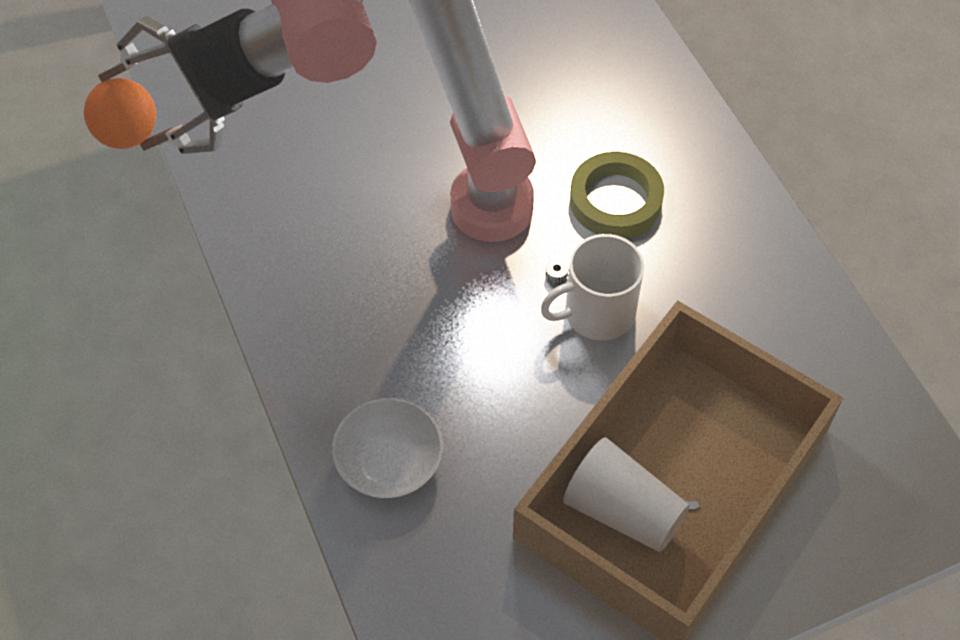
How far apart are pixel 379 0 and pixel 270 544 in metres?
0.859

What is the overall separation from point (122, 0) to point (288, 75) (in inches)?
10.38

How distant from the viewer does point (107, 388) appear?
2.257 m

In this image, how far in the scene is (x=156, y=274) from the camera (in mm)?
2377

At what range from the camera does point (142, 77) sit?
171.6cm

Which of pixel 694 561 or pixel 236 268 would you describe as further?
pixel 236 268

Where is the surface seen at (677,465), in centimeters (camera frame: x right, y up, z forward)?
(20.8, -15.3, 142.7)

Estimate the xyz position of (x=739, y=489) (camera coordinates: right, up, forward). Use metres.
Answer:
(0.270, -0.177, 1.412)

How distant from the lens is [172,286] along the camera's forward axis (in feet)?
7.754

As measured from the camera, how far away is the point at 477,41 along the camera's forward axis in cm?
132.5

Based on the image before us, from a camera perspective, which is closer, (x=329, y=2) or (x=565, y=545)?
(x=329, y=2)

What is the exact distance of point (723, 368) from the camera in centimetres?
147.3

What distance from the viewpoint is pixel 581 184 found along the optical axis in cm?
159.5

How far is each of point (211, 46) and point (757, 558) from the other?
73.1 cm

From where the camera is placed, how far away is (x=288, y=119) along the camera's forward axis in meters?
1.679

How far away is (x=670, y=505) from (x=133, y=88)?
65.0 centimetres

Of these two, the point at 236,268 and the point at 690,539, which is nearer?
the point at 690,539
